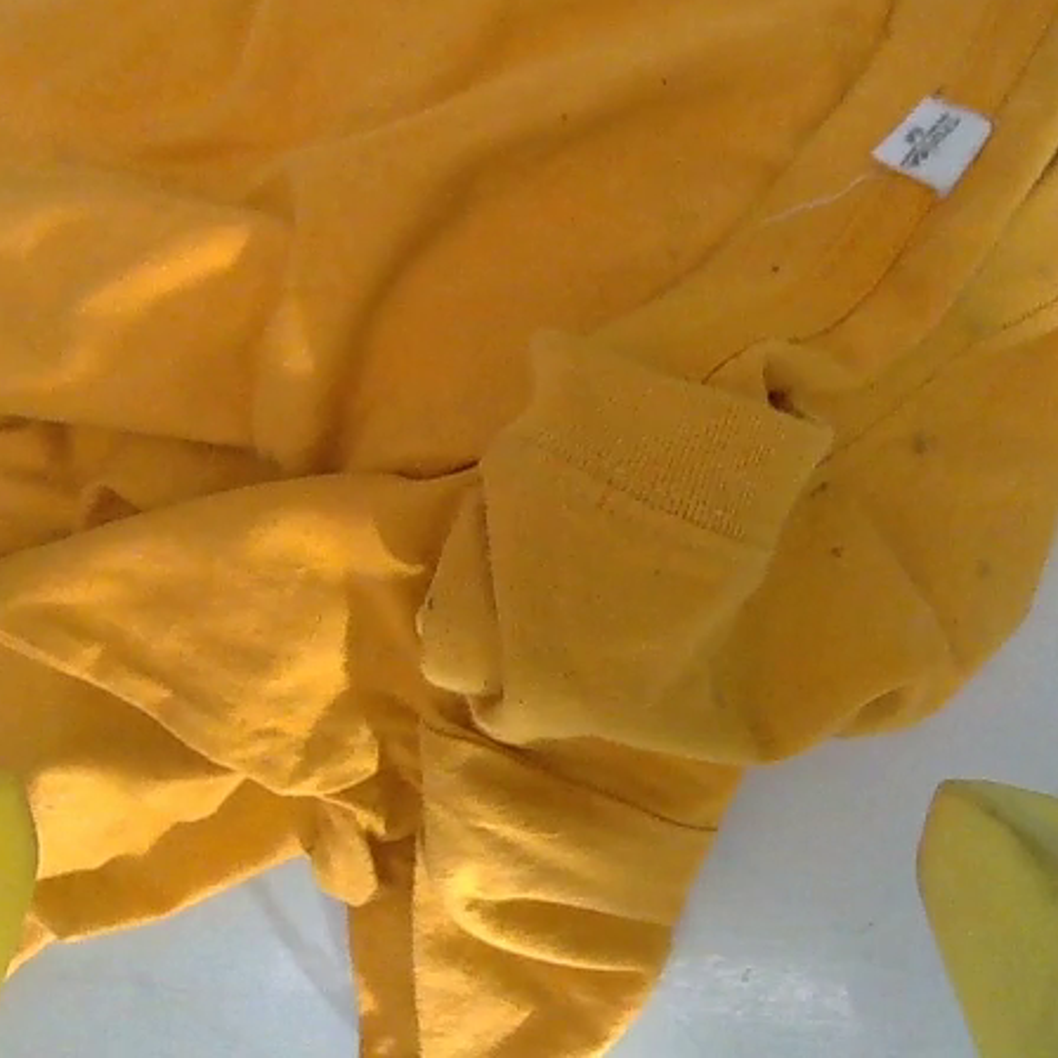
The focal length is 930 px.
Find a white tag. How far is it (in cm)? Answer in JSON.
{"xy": [936, 142], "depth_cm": 17.4}
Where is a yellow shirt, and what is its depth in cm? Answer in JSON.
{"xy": [159, 480], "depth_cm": 22.8}
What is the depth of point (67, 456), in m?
0.235
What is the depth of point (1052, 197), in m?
0.173
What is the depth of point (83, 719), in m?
0.232
